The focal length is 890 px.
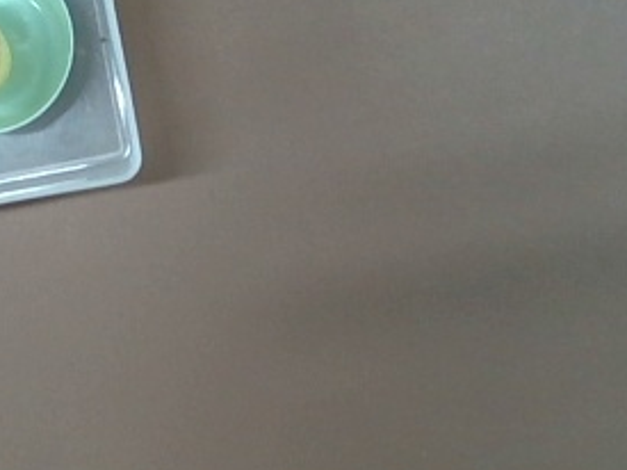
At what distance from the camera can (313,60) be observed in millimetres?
631

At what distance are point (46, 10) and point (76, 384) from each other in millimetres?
268

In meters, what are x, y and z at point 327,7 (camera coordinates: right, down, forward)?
(0.008, -0.160, 0.629)

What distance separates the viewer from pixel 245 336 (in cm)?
64.4

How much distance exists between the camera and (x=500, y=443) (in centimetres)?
68.2

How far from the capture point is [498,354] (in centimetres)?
67.4

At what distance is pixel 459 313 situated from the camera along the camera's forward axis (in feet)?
2.19

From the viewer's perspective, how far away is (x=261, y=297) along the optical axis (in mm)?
643

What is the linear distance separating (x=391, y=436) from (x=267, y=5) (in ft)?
1.06

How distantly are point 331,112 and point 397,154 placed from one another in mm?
56

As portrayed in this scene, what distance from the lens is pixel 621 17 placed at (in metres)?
0.66

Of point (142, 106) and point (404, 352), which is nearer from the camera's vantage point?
point (142, 106)

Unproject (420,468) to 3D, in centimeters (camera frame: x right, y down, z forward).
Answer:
(7.6, 17.2, 67.5)

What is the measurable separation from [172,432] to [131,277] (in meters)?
0.12

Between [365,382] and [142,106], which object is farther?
[365,382]

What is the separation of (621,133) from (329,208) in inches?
8.44

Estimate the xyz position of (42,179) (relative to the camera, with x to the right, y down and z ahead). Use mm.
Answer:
(-194, -40, 612)

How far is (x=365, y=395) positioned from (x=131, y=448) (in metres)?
0.18

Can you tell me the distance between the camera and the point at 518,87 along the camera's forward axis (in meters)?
0.66

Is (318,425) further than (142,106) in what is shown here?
Yes

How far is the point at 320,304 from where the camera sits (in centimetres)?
65.0
